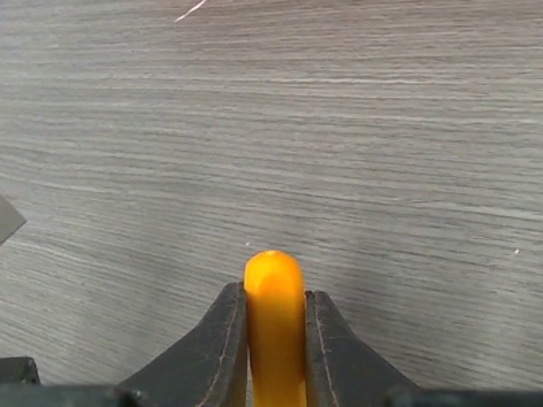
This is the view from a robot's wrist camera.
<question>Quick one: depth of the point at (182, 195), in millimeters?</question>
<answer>About 251 mm from the camera.</answer>
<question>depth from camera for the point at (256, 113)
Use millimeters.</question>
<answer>I'd estimate 248 mm.</answer>
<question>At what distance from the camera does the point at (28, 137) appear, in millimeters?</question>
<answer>That's 320 mm.</answer>
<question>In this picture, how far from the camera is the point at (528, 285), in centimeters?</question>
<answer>17.0 cm from the camera.</answer>
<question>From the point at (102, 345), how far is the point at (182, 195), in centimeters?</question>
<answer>Straight line: 7.9 cm.</answer>
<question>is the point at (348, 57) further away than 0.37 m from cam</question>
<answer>Nope</answer>
